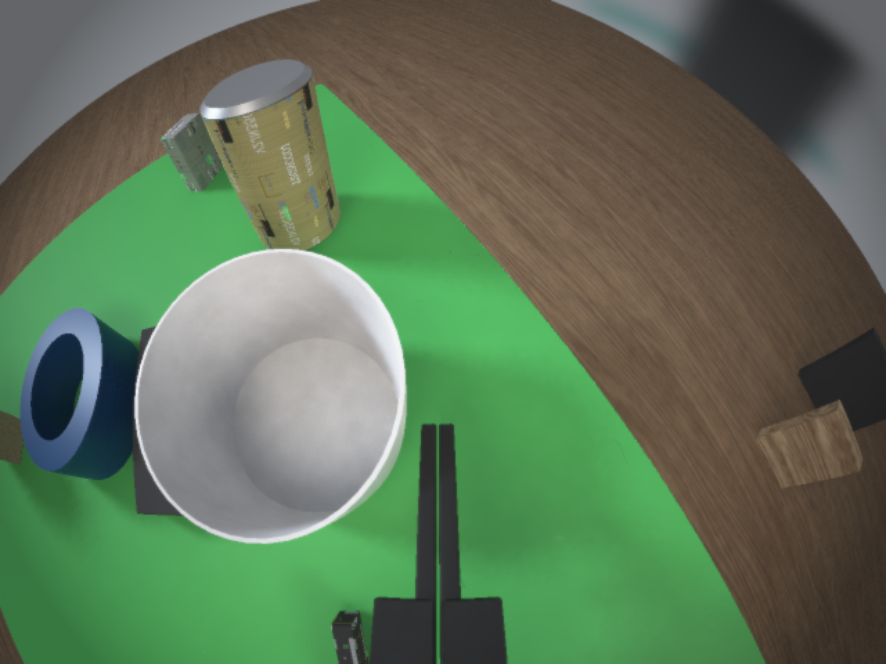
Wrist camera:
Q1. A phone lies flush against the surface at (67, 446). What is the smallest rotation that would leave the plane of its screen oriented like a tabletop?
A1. 0°

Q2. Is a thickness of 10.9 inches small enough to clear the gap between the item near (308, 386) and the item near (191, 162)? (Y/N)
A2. N

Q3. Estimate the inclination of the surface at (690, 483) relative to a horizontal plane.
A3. 0°

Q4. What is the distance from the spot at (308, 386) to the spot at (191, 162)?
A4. 9.3 inches

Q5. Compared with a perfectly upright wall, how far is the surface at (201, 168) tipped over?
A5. 0°

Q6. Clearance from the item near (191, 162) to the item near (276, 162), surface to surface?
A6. 3.7 inches

